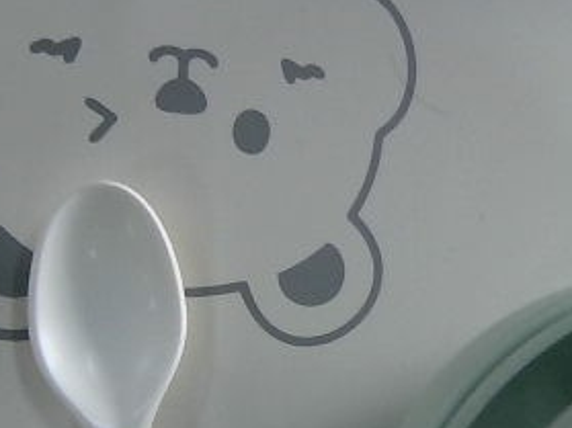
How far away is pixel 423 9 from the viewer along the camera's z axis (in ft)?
0.771

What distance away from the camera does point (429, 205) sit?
236mm

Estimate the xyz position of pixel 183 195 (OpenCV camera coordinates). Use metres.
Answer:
(-0.024, -0.004, 0.225)

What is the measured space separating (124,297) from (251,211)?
0.117 feet

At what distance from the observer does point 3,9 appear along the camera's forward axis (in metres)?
0.217

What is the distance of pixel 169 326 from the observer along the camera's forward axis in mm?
218

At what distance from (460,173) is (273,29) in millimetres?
58

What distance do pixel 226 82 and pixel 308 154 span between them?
2.6 cm

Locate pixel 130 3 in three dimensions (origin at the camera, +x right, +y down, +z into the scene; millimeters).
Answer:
(-36, -48, 222)

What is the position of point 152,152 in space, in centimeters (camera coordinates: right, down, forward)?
(-3.1, -1.4, 22.4)

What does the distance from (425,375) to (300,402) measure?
32mm

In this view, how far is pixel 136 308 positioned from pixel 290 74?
0.215 ft

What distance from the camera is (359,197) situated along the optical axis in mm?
233

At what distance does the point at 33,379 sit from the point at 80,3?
0.281 ft

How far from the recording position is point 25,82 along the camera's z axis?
218 millimetres

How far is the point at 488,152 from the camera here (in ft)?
0.784

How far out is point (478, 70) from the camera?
238 millimetres

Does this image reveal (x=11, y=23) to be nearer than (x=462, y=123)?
Yes

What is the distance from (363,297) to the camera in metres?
0.234
